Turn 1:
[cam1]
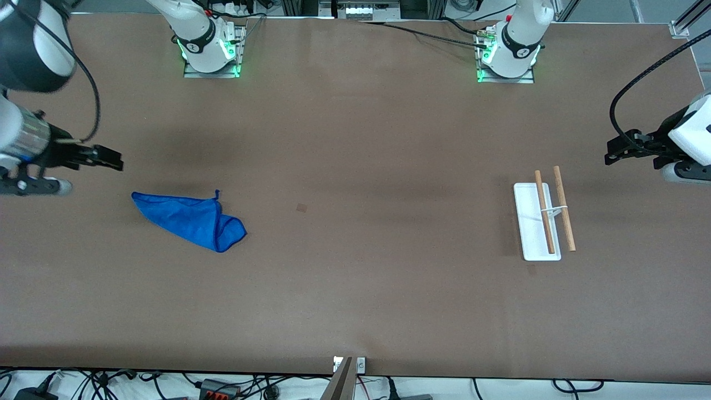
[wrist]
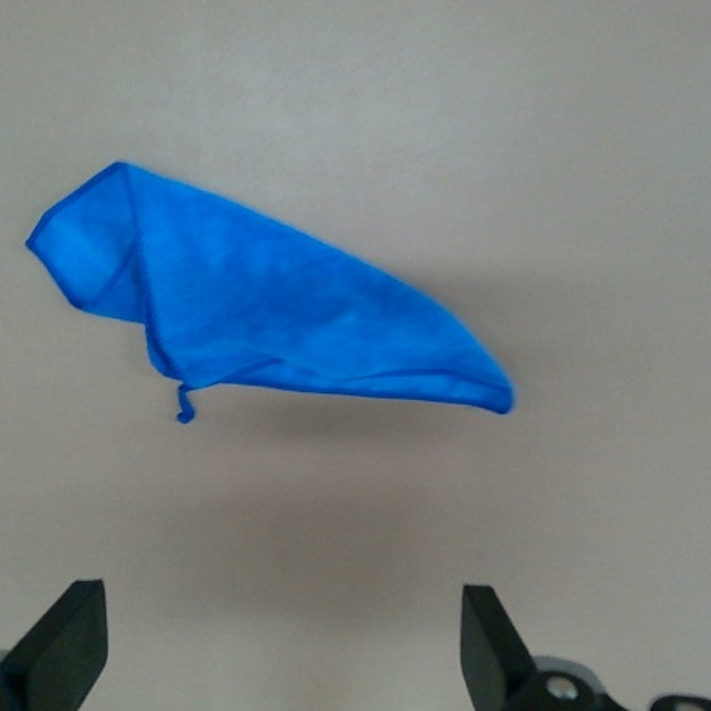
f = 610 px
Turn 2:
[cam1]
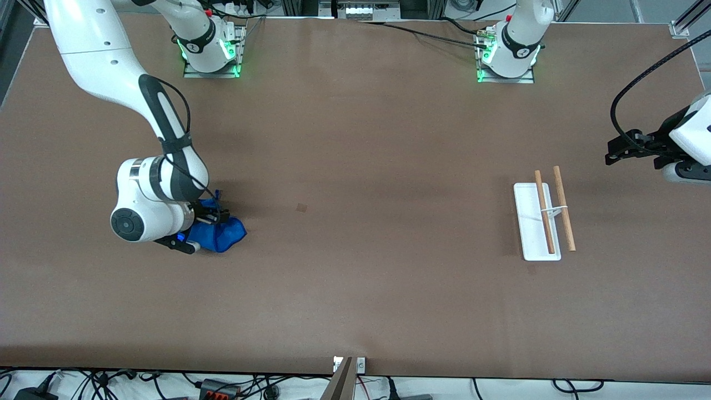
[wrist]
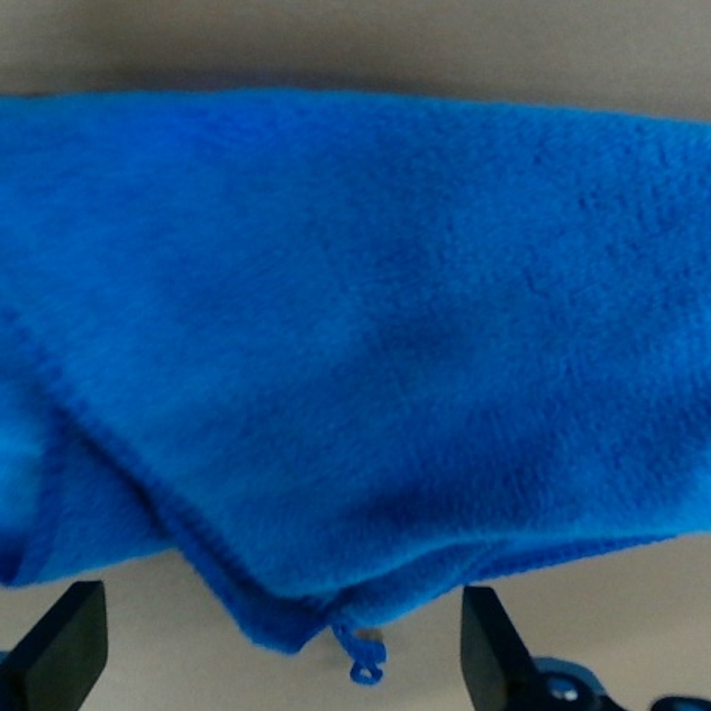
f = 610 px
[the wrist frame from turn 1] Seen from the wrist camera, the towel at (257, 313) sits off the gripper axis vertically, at 7.4 cm up.
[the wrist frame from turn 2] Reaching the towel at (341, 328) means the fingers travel 1.3 cm to the right, 7.4 cm up and 3.0 cm back.
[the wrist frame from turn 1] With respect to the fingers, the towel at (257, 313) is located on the left.
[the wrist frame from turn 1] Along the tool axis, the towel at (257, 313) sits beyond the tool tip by 29.6 cm.
